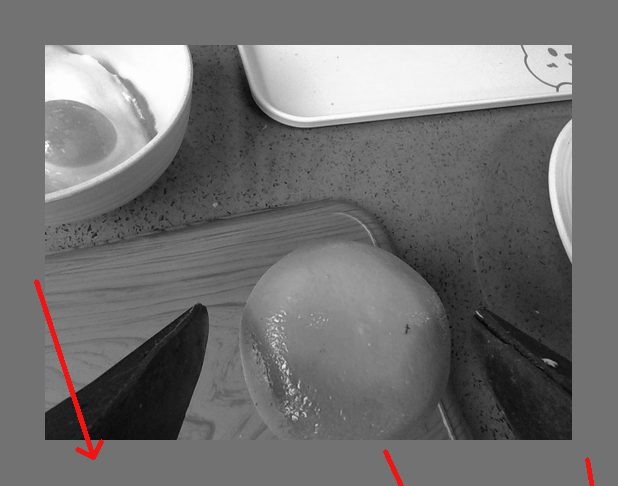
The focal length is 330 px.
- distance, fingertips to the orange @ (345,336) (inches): 0.4
